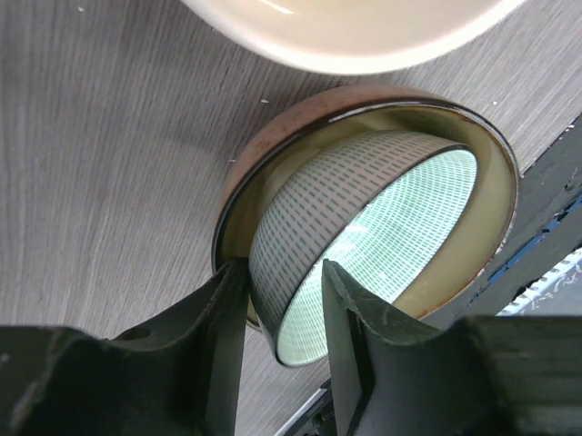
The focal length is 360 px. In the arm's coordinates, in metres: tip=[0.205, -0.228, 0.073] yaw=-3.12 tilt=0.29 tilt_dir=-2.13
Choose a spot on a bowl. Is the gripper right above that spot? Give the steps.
Bowl: at (391, 209)
Going straight down, the gripper lands at: (266, 189)
Gap right in the image ≈ 0.059 m
Gap up in the image ≈ 0.002 m
Image right, in the arm's axes = (cos(yaw), sin(yaw)) = (cos(-3.12), sin(-3.12)) = (-1.000, -0.022)
Image up, in the arm's axes = (-sin(yaw), cos(yaw)) = (0.022, -1.000)
Move = gap right × image right + gap up × image up = 0.059 × (-1.000, -0.022) + 0.002 × (0.022, -1.000) = (-0.059, -0.003) m
Target = tip + move = (0.205, -0.228) + (-0.059, -0.003) = (0.146, -0.231) m
Length of the move = √((-0.059)² + (-0.003)²) = 0.059 m
Lined up (within 0.02 m)? 0.059 ≥ 0.02, so no
